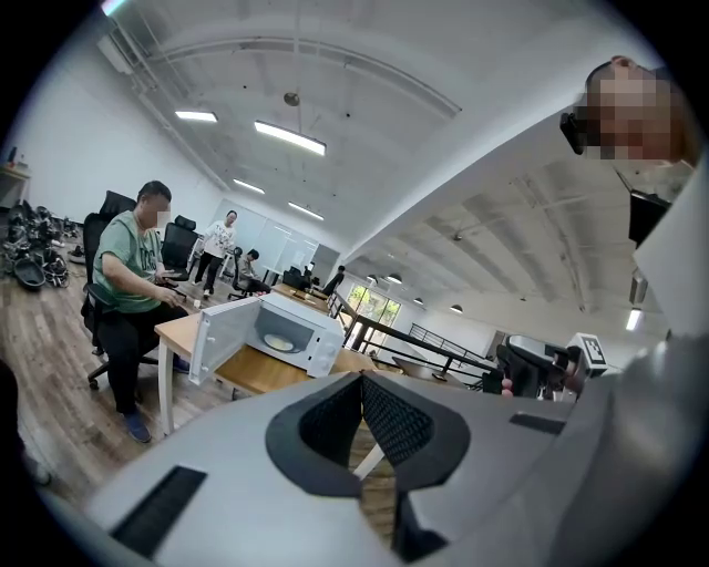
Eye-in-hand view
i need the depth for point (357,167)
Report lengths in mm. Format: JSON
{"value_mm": 3195}
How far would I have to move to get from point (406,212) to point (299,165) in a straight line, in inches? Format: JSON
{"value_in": 156.0}
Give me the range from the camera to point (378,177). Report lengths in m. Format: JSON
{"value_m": 3.255}
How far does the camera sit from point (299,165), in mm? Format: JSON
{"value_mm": 3830}
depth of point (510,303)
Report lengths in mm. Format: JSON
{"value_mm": 5024}
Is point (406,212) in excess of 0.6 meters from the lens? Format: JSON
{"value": true}
